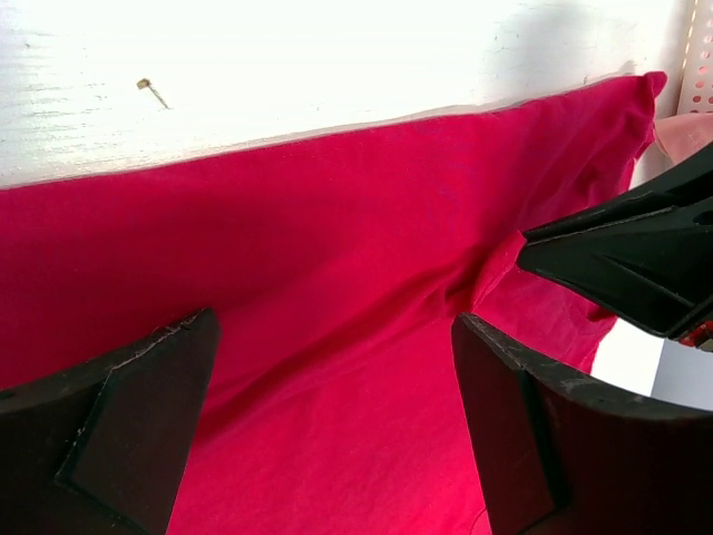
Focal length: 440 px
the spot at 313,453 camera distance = 20.5 centimeters
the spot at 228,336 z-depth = 15.9 centimeters
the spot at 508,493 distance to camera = 9.8 centimeters
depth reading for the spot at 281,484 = 19.7 centimeters
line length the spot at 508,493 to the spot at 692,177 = 17.9 centimeters
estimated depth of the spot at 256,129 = 14.6 centimeters
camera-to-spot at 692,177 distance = 19.5 centimeters
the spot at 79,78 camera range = 11.2 centimeters
